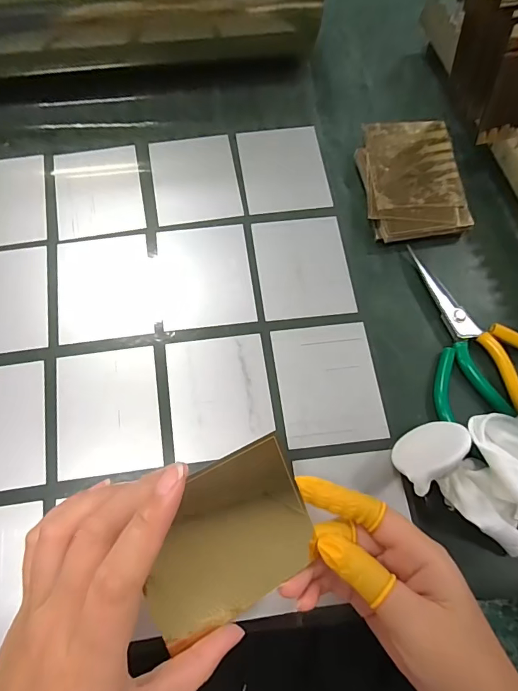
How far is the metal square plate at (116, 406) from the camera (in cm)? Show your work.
Endpoints: (109, 351), (109, 475)
Physical size: about 9.7 cm
Apparent size = 475 - 351 = 124 px
Focal length: about 400 px
Depth = focal length * physical size / apparent size = 400 * 9.7 / 124 = 31.3 cm
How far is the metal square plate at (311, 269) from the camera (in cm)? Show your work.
Endpoints: (297, 219), (311, 317)
Physical size: about 8.8 cm
Apparent size = sqrt((311 - 297)^2 + (317 - 219)^2) = 99 px
Depth = focal length * physical size / apparent size = 400 * 8.8 / 99 = 35.6 cm
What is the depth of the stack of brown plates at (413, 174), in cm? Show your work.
Endpoints: (398, 122), (424, 238)
Physical size: about 11.3 cm
Apparent size = sqrt((424 - 398)^2 + (238 - 122)^2) = 119 px
Depth = focal length * physical size / apparent size = 400 * 11.3 / 119 = 38.0 cm
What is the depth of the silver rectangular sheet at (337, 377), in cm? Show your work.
Endpoints: (319, 326), (338, 444)
Physical size: about 9.7 cm
Apparent size = sqrt((338 - 319)^2 + (444 - 326)^2) = 120 px
Depth = focal length * physical size / apparent size = 400 * 9.7 / 120 = 32.3 cm
